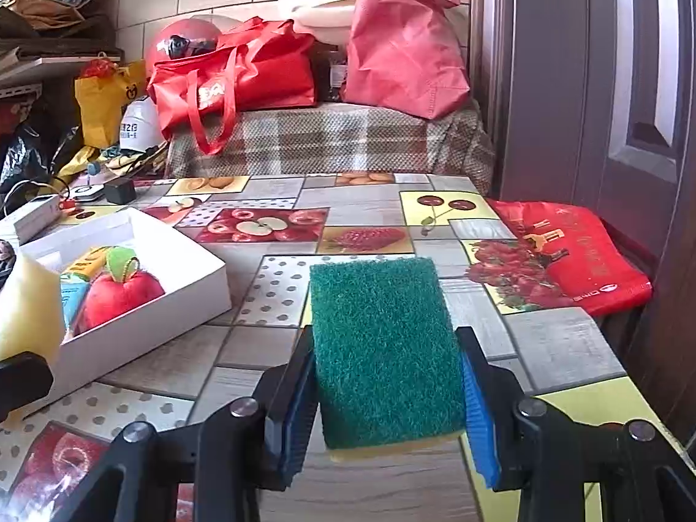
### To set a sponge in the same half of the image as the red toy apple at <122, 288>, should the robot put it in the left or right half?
left

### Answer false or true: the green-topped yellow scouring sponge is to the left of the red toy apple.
false

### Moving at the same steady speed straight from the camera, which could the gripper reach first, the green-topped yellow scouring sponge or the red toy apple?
the green-topped yellow scouring sponge

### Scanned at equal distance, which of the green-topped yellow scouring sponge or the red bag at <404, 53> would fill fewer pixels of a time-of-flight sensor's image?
the green-topped yellow scouring sponge

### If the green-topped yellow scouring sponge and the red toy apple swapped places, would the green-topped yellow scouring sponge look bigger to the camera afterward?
no

